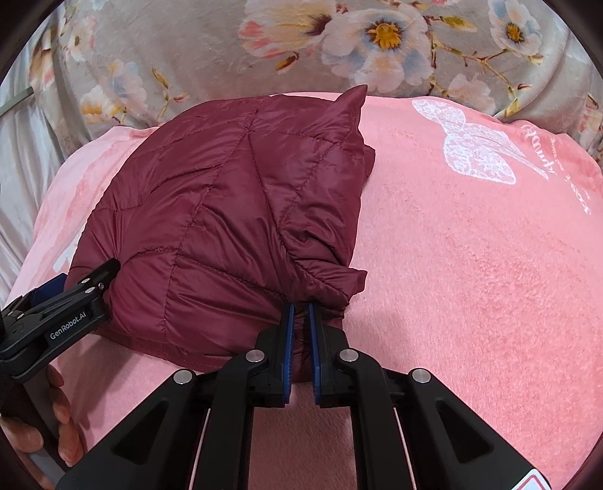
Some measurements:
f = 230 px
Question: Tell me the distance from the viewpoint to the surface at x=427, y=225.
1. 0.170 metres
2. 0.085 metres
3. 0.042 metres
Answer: 1. 0.170 metres

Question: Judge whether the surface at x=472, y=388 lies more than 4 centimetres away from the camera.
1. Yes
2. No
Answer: 1. Yes

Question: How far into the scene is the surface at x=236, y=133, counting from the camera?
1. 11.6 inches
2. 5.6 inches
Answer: 2. 5.6 inches

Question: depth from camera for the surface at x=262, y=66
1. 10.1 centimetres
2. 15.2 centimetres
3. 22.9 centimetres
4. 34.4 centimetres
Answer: 4. 34.4 centimetres

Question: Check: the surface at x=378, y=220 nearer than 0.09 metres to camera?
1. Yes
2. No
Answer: 2. No

